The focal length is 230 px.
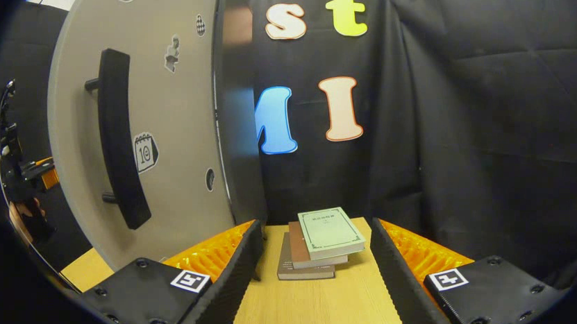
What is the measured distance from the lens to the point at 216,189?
41.3cm

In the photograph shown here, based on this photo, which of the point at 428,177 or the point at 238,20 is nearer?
the point at 238,20

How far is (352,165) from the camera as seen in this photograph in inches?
38.98

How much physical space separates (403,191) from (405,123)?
1.228 feet

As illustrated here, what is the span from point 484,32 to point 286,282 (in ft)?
3.793

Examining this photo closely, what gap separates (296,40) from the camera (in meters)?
0.852

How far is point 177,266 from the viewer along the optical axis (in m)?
0.094

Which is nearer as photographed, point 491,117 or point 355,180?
point 491,117

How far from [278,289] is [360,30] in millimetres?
1236

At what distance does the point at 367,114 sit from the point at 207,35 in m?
0.797

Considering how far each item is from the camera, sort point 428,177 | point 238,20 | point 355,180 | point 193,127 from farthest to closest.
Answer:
point 355,180, point 428,177, point 238,20, point 193,127

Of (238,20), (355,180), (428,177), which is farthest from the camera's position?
(355,180)

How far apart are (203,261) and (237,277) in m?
0.020

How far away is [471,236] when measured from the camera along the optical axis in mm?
608

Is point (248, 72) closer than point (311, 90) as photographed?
Yes

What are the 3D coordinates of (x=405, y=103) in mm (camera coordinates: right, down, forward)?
(518, -285, 855)

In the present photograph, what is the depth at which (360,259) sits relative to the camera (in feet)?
2.057

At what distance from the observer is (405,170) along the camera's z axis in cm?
92.5

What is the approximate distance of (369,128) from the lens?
95.8 centimetres

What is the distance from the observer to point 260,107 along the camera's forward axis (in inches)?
33.94

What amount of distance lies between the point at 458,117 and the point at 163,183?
904 millimetres

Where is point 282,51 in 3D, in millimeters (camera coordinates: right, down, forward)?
(-36, -540, 856)

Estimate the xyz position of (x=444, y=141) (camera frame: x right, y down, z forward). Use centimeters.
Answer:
(61.1, -7.4, 71.8)
